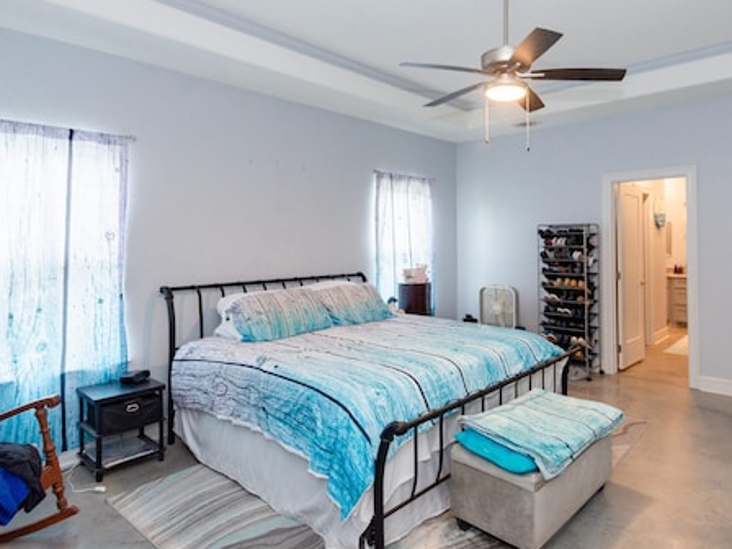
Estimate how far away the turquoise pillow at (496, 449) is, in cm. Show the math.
Edges: (455, 433), (534, 472)
Real size ~ 43.1 cm
Size in the image = sqrt((534 - 455)**2 + (472 - 433)**2) = 88 px
Focal length ~ 500 px
Distance from the camera = focal length * real size / size in the image = 500 * 43.1 / 88 = 244.9 cm
